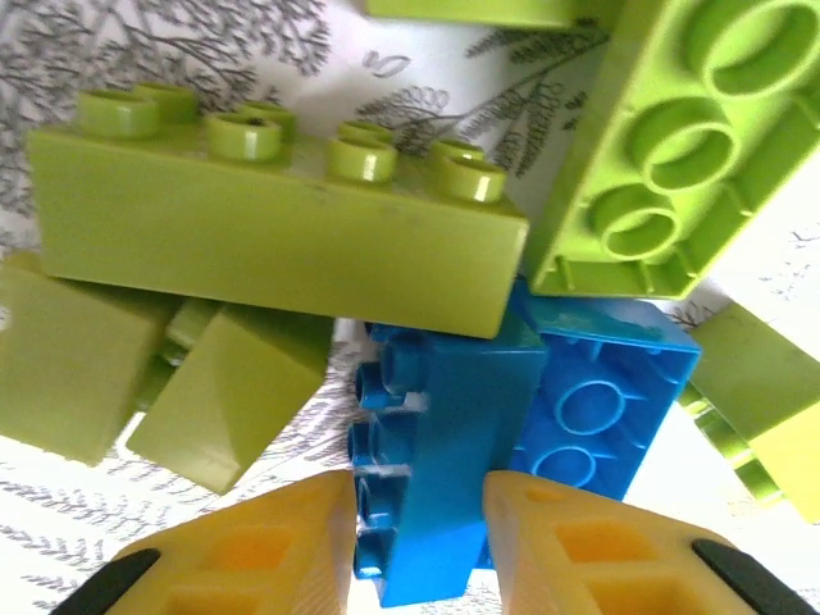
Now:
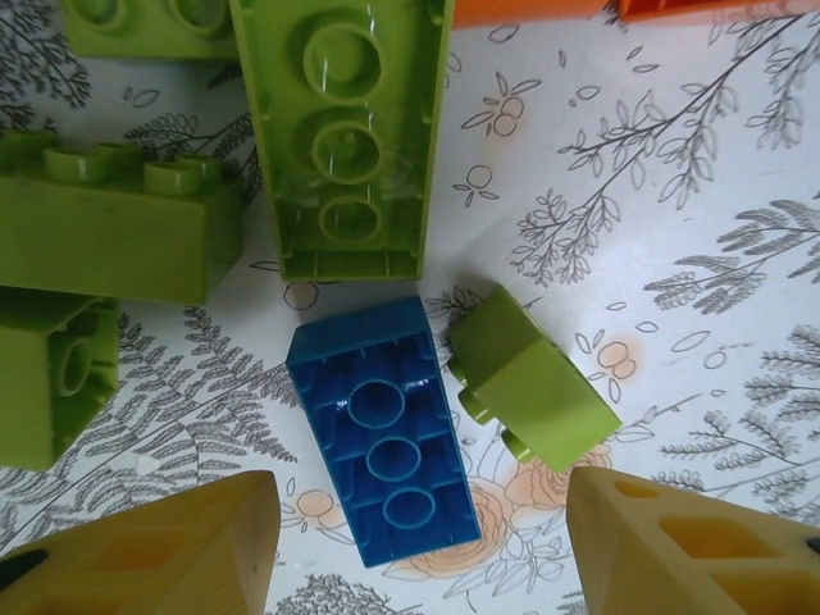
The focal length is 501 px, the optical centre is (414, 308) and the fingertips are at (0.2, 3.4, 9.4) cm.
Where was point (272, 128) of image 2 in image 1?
[619, 126]
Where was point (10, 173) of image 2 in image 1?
[289, 169]
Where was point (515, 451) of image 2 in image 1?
[756, 489]
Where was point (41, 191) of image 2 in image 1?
[338, 197]
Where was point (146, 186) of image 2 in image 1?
[452, 193]
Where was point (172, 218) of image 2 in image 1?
[485, 237]
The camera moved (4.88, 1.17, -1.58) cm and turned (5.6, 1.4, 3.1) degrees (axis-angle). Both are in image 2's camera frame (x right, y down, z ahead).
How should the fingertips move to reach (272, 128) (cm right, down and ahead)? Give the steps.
Match in image 1: (619, 126)
Lens distortion: small
Without the rotation = (619, 126) rotated by (-5.6, -1.4, -3.1) degrees = (590, 171)
Disparity in x = 590 - 272 = 318 px
Pixels from centre = 590 - 414 = 176 px
Depth = (focal length * move right - pixels from centre * move ahead) / disparity = (501 * 4.88 - 176 * (-1.58)) / 318 = (2444.88 - (-278.08)) / 318 = 2722.96 / 318 = 8.6 cm
Right of the camera = (x - centre x) * depth / focal length = (272 - 414) * 8.6 / 501 = -2.4 cm
Down from the camera = (y - centre y) * depth / focal length = (128 - 308) * 8.6 / 501 = -3.1 cm
Offset = (right, down, depth) - fingertips = (-2.4, -3.1, 8.6) - (0.2, 3.4, 9.4) = (-2.6, -6.5, -0.8) cm
Between the fingers? no
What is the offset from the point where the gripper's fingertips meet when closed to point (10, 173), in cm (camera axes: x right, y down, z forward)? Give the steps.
Match in image 1: (289, 169)
Lens distortion: small
Without the rotation = (289, 169) rotated by (-5.6, -1.4, -3.1) degrees = (273, 227)
Disparity in x = 273 - 10 = 263 px
Pixels from centre = 273 - 414 = -141 px
Depth = (focal length * move right - pixels from centre * move ahead) / disparity = (501 * 4.88 - (-141) * (-1.58)) / 263 = (2444.88 - 222.78) / 263 = 2222.1 / 263 = 8.4 cm
Right of the camera = (x - centre x) * depth / focal length = (10 - 414) * 8.4 / 501 = -6.8 cm
Down from the camera = (y - centre y) * depth / focal length = (173 - 308) * 8.4 / 501 = -2.3 cm
Offset = (right, down, depth) - fingertips = (-6.8, -2.3, 8.4) - (0.2, 3.4, 9.4) = (-7.0, -5.7, -1.0) cm
Between the fingers? no
